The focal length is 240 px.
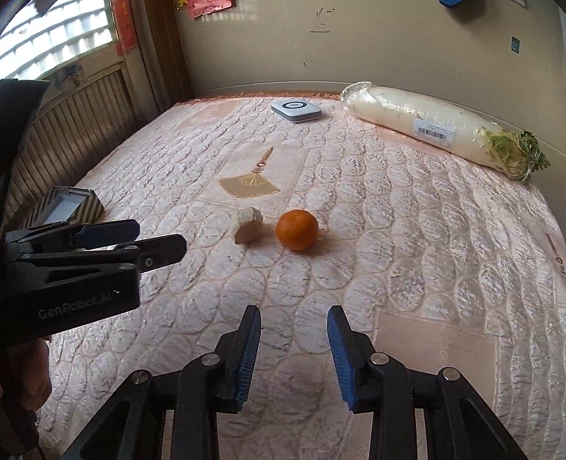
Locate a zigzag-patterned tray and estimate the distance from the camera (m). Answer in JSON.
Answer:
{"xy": [88, 207], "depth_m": 0.243}

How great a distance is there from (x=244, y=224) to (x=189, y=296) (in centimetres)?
7.0

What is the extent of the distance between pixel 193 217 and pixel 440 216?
24.4 centimetres

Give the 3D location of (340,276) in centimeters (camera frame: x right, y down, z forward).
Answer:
(4.2, 3.4, 16.9)

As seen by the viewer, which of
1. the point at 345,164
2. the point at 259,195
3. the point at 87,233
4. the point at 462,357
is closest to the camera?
the point at 462,357

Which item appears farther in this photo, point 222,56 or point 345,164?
point 222,56

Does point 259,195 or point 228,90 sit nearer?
point 259,195

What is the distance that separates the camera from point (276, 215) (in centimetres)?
22.0

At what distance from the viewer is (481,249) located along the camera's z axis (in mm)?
166

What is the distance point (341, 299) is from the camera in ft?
0.514

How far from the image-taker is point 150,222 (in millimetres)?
238

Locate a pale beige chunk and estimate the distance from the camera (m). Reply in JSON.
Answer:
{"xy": [248, 225], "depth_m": 0.187}

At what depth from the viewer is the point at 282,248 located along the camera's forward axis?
0.193 metres

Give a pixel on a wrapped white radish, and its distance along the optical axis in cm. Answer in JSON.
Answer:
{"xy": [437, 129], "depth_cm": 25.6}

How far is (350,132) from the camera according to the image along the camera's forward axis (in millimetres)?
321

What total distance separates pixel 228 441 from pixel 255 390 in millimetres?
39

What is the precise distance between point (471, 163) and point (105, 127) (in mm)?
833

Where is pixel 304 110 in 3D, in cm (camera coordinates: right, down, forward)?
(3.5, -19.8, 36.2)

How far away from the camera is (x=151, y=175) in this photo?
311 millimetres

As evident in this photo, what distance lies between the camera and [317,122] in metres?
0.359

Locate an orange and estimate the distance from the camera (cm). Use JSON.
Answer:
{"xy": [297, 230], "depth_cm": 17.5}
